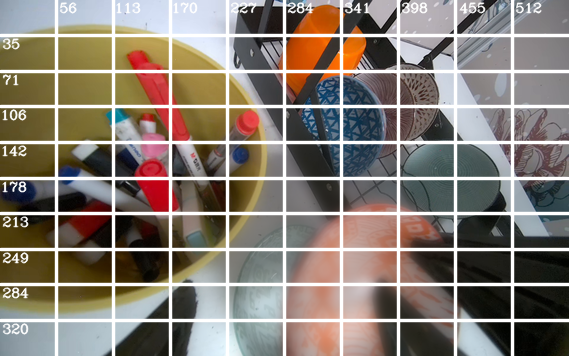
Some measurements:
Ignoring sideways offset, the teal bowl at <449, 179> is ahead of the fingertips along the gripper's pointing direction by 202 millimeters.
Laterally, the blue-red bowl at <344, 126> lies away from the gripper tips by 91 millimeters right.
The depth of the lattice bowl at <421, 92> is 286 millimeters.
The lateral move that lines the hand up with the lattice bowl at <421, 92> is 202 millimeters right.
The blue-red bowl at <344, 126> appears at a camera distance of 287 millimeters.
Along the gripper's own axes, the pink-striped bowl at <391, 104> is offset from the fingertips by 149 millimeters right, 45 millimeters up and 215 millimeters forward.
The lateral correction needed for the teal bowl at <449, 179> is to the right.
